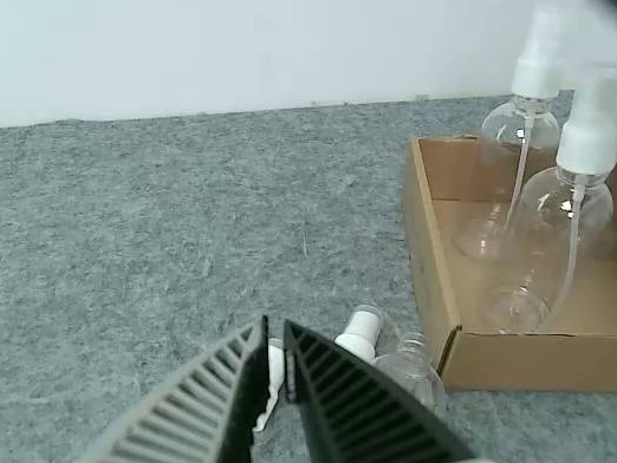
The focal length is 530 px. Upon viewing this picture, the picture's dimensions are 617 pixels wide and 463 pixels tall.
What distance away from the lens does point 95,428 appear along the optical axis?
0.840 ft

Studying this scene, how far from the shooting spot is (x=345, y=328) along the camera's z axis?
281 mm

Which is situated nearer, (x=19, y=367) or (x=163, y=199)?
(x=19, y=367)

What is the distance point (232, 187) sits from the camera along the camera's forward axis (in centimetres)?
39.4

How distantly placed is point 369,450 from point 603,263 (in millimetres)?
311

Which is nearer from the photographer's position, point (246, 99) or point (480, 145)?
point (480, 145)

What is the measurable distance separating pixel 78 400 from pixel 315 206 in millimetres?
192

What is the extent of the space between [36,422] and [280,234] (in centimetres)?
17.3

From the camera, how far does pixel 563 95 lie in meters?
0.507

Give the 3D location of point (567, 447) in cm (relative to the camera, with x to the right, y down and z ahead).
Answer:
(12.3, 10.2, 24.8)

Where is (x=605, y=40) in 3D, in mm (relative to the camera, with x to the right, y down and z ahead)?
(274, -176, 488)

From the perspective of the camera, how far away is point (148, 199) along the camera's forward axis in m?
0.384

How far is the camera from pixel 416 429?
0.287 feet

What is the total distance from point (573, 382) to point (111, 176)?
0.333 meters

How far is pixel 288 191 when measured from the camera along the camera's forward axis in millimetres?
390

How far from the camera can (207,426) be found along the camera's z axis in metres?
0.088

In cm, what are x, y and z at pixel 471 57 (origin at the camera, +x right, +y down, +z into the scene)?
(14.6, -15.6, 47.8)

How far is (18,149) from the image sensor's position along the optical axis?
428mm

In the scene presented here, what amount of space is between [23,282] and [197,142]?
172 millimetres

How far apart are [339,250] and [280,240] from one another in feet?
0.131

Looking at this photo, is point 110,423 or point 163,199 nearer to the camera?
point 110,423
